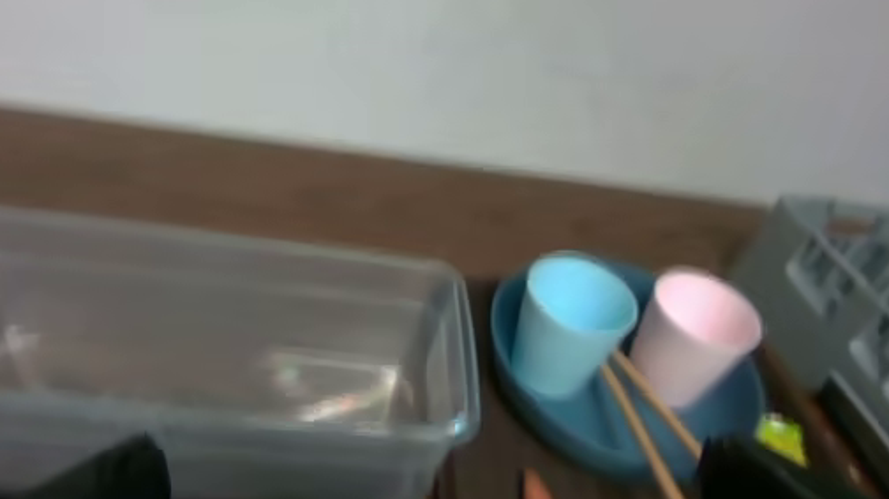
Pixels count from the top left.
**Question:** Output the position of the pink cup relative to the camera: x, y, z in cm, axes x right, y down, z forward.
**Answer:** (17.6, 6.3, 38.4)

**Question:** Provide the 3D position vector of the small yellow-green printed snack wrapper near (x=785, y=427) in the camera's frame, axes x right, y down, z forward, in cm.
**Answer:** (26.7, 12.6, 42.8)

